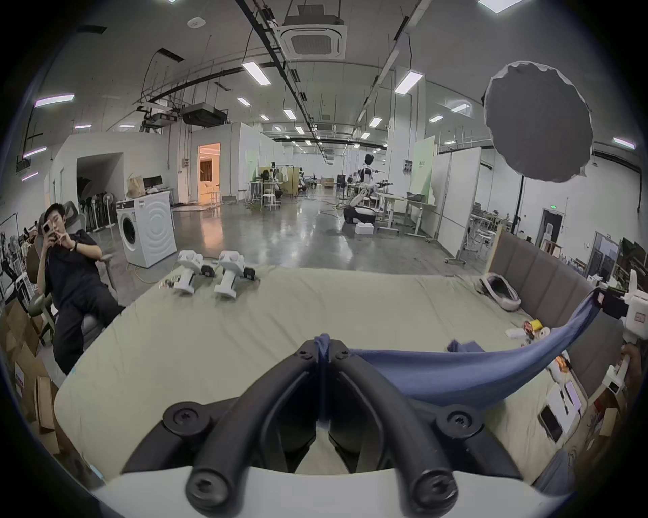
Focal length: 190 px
[request] Could you estimate how far the point at x=318, y=264 is from the camera?
[reply] 2.21 m
[request] Could you estimate how far the point at x=306, y=211 is from the camera?
[reply] 5.07 m
[request] Could you estimate how far the point at x=199, y=188 is from the camera?
[reply] 5.88 m
[request] Could you estimate how far the point at x=422, y=164 is from the camera?
[reply] 3.47 m
[request] Could you estimate how far the point at x=287, y=98 is from the camera?
[reply] 5.15 m
